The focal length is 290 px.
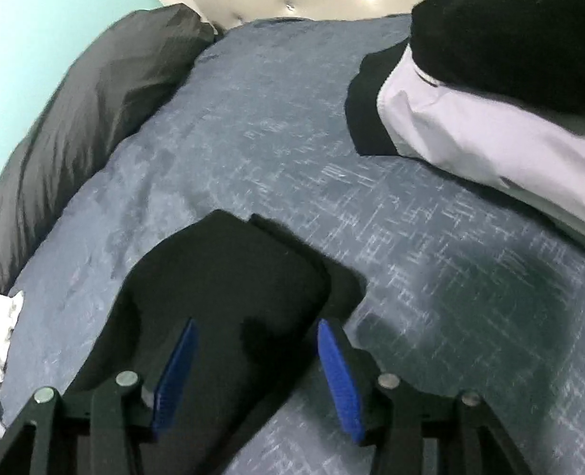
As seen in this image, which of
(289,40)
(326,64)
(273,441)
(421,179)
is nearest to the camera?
(273,441)

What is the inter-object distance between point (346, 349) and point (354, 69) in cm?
32.0

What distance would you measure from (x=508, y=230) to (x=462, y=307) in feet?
0.176

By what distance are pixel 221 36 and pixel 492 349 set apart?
0.773 m

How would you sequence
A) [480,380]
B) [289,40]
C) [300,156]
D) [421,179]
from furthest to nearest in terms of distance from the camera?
1. [289,40]
2. [300,156]
3. [421,179]
4. [480,380]

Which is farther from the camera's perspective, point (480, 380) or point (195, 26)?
point (195, 26)

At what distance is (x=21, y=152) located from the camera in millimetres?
474

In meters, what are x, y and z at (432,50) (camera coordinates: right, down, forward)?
(0.076, -0.097, 0.118)

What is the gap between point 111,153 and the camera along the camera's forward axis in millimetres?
553

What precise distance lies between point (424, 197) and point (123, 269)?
305mm

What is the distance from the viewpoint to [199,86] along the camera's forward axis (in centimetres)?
52.2

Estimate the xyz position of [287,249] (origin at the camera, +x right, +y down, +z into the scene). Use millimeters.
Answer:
(-3, 8, 181)

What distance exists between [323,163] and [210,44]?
0.582 meters

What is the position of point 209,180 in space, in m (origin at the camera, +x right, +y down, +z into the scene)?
(-0.091, -0.063, 0.311)

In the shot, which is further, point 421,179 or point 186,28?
point 186,28

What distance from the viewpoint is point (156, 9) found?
485 mm

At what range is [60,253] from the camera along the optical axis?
418 millimetres

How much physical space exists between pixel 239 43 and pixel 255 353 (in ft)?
1.967

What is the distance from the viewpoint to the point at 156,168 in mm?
393

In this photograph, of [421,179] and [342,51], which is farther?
[342,51]

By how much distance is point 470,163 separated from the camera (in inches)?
4.89

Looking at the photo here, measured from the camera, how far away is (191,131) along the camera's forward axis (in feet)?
1.358

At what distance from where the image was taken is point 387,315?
14.9 centimetres
